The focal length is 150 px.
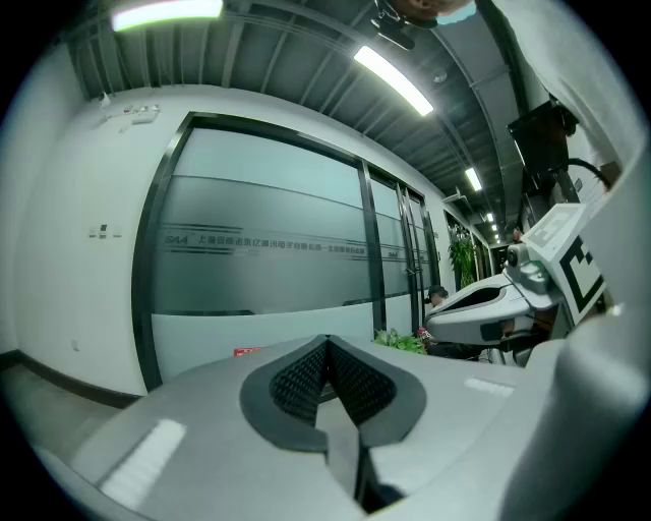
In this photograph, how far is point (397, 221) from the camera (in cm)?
210.0

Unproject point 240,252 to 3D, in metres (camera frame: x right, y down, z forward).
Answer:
(-0.633, -0.056, 1.059)

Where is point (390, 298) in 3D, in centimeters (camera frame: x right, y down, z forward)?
(77.1, 45.9, 172.3)

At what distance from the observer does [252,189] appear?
1172 millimetres

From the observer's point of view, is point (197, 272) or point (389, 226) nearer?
point (197, 272)

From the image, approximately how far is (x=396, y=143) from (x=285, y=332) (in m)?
3.539

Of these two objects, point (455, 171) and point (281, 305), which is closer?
point (281, 305)

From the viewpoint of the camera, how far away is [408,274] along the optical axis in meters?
2.000

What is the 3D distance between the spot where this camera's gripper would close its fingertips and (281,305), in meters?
1.137

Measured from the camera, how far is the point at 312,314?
4.123 feet

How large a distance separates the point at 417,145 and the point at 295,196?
289.0 centimetres

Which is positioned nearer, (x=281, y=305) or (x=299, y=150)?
(x=281, y=305)

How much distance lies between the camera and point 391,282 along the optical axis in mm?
1789

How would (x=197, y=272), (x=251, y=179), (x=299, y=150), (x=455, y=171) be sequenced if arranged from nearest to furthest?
(x=197, y=272)
(x=251, y=179)
(x=299, y=150)
(x=455, y=171)

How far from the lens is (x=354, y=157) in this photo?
1.804 metres

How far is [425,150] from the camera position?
2442mm

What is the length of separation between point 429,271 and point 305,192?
232.4cm

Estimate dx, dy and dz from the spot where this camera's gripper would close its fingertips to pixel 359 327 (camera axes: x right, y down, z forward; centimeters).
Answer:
(33.7, 62.3, 134.9)

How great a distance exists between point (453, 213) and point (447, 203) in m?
0.481

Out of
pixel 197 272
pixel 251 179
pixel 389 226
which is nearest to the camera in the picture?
pixel 197 272

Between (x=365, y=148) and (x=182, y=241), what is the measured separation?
2635 mm

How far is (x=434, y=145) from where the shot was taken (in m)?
2.268

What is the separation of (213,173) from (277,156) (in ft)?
2.115

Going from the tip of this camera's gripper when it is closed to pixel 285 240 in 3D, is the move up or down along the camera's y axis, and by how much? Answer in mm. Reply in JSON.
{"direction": "up", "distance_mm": 218}

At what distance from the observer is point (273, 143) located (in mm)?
1338

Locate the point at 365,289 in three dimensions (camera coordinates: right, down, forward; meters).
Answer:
(0.426, 0.310, 1.582)

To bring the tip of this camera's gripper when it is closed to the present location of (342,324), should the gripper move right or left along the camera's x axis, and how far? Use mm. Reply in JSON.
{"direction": "right", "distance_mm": 150}
